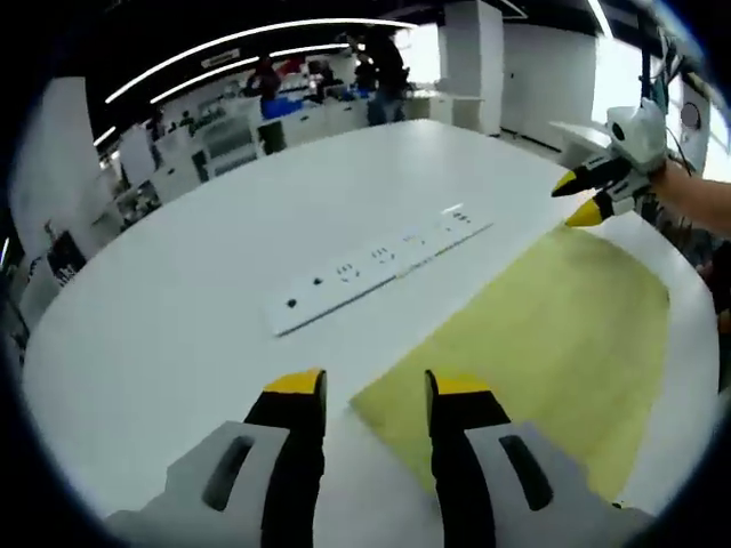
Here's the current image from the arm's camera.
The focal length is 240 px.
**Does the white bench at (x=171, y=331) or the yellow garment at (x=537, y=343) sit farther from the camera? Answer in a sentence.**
From the camera's viewpoint, the farther of the white bench at (x=171, y=331) and the yellow garment at (x=537, y=343) is the white bench.

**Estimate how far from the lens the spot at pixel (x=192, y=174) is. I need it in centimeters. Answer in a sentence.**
The spot at pixel (x=192, y=174) is at a depth of 138.3 centimeters.

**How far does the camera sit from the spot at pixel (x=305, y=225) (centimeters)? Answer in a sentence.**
The estimated depth of the spot at pixel (x=305, y=225) from the camera is 30.6 centimeters.

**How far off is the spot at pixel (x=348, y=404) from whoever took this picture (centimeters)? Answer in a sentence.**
From where the picture was taken, the spot at pixel (x=348, y=404) is about 14.9 centimeters away.

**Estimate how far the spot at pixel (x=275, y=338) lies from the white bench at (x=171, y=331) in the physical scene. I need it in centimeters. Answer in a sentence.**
A string stretched from the white bench at (x=171, y=331) to the spot at pixel (x=275, y=338) would measure 14.1 centimeters.

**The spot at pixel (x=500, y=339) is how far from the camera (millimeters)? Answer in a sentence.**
In this image, the depth of the spot at pixel (x=500, y=339) is roughly 169 millimeters.

